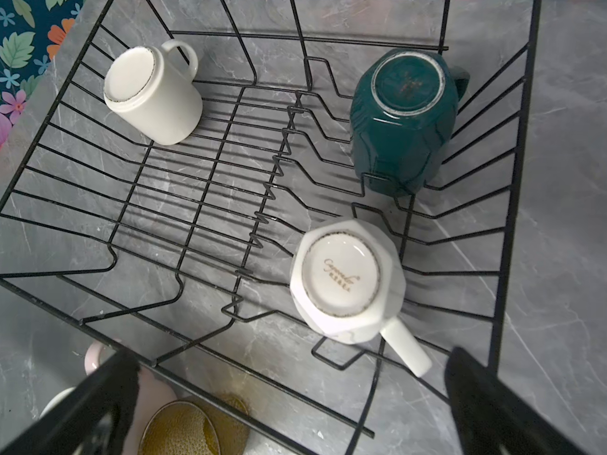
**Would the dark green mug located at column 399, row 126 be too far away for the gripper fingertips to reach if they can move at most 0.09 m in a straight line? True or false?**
true

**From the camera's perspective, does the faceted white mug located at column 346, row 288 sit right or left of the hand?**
right

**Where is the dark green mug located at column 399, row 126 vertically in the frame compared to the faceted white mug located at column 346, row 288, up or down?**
up

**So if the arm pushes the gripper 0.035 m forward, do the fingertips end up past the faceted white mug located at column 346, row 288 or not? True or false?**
false

